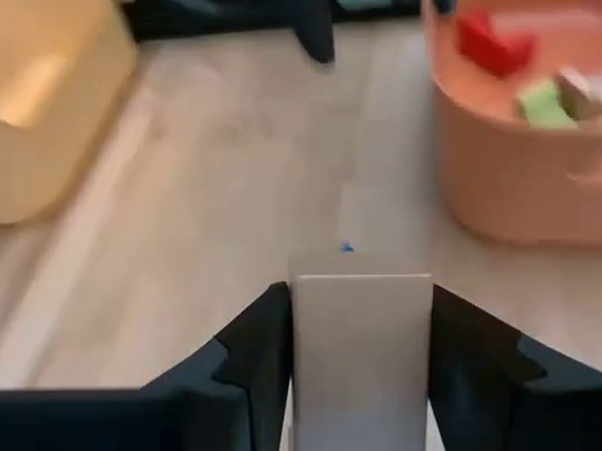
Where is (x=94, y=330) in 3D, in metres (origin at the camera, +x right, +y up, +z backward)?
(-0.146, -0.074, -0.299)

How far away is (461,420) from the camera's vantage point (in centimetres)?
7.3

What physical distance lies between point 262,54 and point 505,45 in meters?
0.242

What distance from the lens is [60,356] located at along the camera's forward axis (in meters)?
0.293

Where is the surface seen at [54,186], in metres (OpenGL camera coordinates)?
(-0.209, 0.033, -0.360)

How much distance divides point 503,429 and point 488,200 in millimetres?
177

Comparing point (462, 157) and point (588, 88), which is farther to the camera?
point (588, 88)

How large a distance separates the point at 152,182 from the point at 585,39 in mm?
401

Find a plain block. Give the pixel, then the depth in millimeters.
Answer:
(361, 353), 88 millimeters

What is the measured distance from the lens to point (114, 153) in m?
0.408

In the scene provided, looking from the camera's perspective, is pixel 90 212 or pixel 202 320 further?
pixel 90 212

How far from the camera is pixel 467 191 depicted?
0.227 metres

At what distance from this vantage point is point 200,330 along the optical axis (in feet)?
0.925

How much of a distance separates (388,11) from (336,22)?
0.181 feet

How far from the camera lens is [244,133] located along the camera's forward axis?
1.268 ft

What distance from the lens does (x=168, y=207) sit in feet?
1.158

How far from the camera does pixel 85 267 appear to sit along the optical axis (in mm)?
334

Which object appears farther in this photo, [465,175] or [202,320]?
[202,320]
